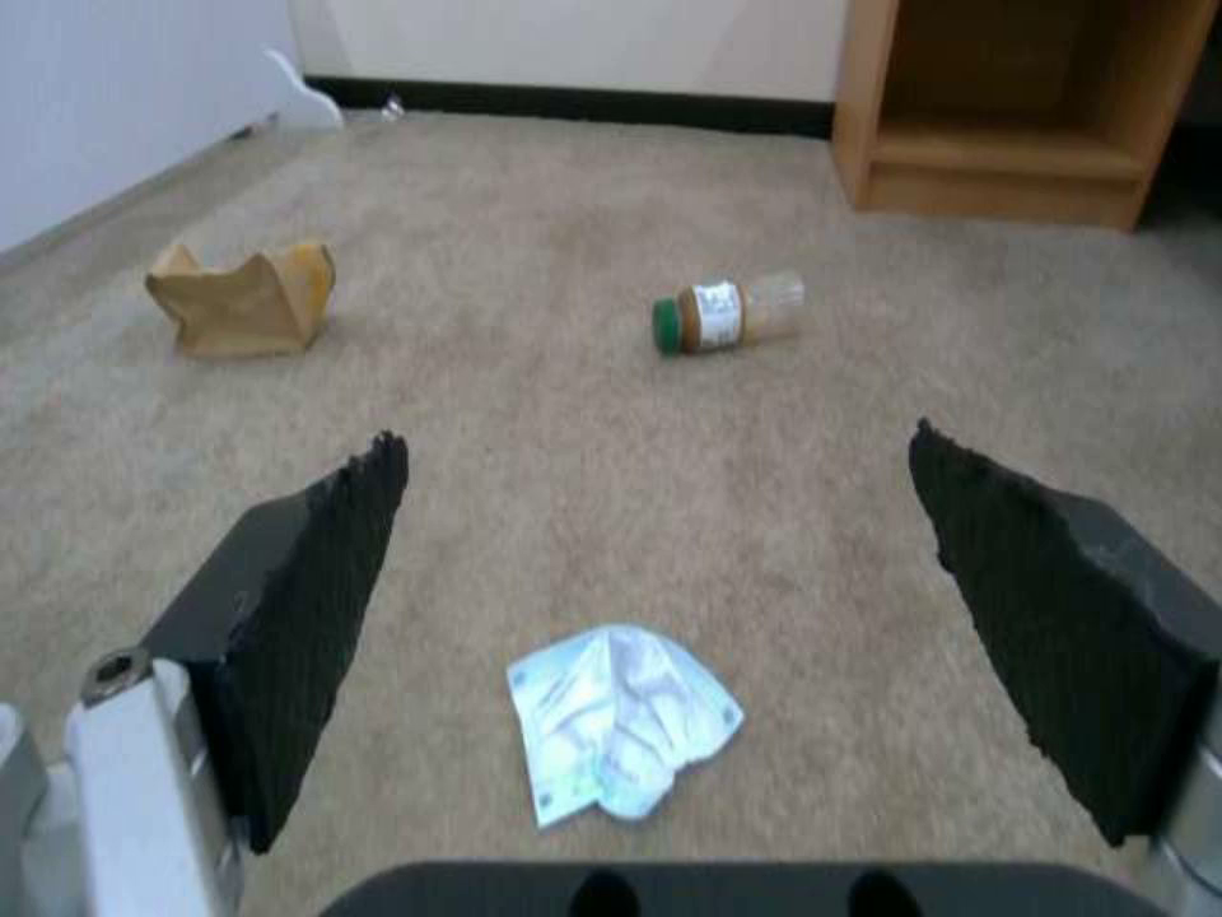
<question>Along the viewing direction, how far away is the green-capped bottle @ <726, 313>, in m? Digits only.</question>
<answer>0.642</answer>
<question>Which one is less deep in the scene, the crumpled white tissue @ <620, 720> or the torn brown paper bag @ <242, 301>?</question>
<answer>crumpled white tissue</answer>
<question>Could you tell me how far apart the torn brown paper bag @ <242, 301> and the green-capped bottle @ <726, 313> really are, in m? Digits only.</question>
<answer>0.496</answer>
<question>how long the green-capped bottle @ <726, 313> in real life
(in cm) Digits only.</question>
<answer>17.3</answer>
